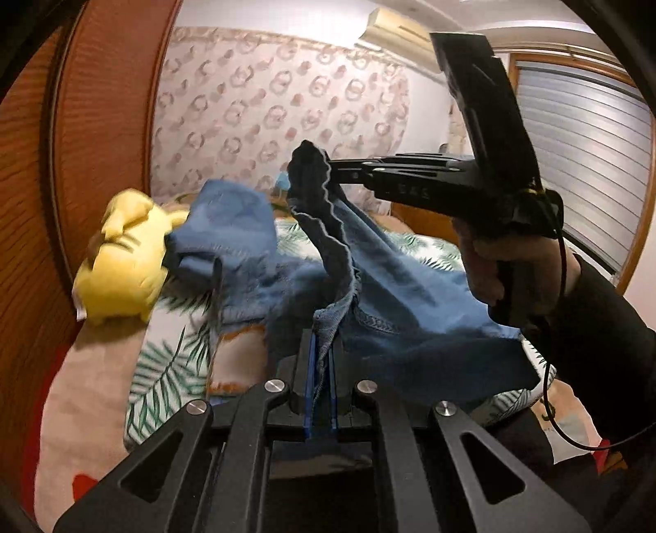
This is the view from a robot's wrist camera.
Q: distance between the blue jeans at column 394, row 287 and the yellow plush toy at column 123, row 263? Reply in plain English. About 49.1 cm apart.
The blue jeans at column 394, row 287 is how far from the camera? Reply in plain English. Close to 20.6 cm.
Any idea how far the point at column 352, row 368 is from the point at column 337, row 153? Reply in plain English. It's about 222.9 cm.
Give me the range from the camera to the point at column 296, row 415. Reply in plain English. It's 6.8 cm away.
